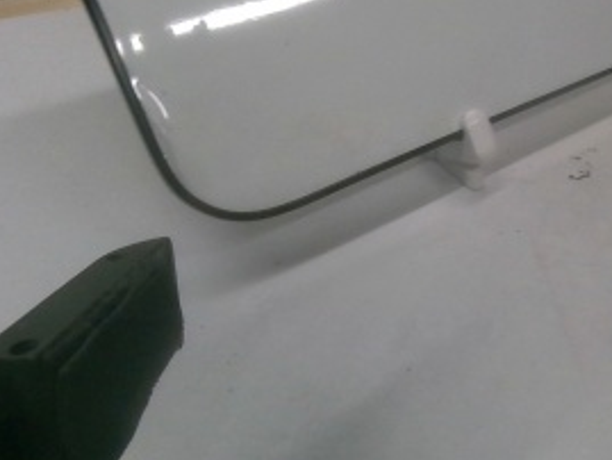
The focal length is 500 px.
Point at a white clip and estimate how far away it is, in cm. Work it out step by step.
Location: (462, 155)
Endpoints: (455, 174), (493, 126)
Span in the image = sqrt((493 - 455)**2 + (174 - 126)**2) = 61 px
Physical span ~ 2.7 cm
Distance = focal length * physical span / span in the image = 500 * 2.7 / 61 = 22.1 cm
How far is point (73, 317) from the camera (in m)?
0.066
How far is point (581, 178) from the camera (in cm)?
23.3
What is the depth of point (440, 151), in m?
0.229
